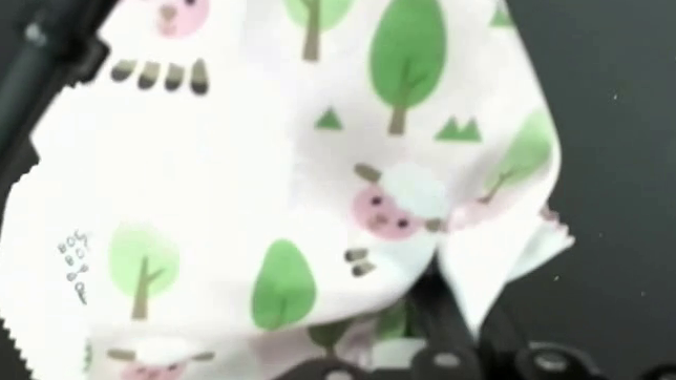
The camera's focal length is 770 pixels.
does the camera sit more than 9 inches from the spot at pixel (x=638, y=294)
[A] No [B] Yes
[B] Yes
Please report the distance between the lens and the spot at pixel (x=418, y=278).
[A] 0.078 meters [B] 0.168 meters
[B] 0.168 meters
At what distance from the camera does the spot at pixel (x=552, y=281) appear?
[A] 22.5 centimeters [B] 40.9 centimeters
[B] 40.9 centimeters
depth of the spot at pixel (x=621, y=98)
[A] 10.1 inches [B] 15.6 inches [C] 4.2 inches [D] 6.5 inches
[B] 15.6 inches
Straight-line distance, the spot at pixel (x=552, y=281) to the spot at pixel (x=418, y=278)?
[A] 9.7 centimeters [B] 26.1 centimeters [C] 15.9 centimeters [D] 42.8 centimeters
[B] 26.1 centimeters
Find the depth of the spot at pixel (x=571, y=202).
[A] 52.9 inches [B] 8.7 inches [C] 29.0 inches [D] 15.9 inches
[D] 15.9 inches
